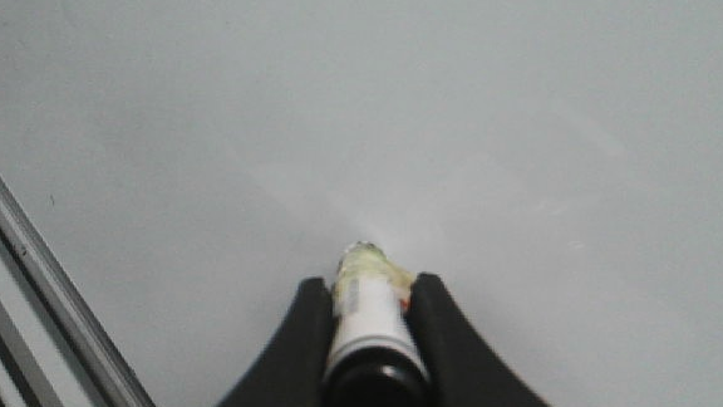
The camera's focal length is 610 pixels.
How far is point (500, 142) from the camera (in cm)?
18.9
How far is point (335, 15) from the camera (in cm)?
21.9
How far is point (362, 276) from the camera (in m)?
0.128
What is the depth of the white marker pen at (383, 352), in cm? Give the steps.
Real size ~ 1.2 cm
Opposite edges: (332, 348), (419, 356)
Size in the image = sqrt((419 - 332)**2 + (356 - 348)**2) = 87 px
Depth = focal length * real size / size in the image = 610 * 1.2 / 87 = 8.4 cm
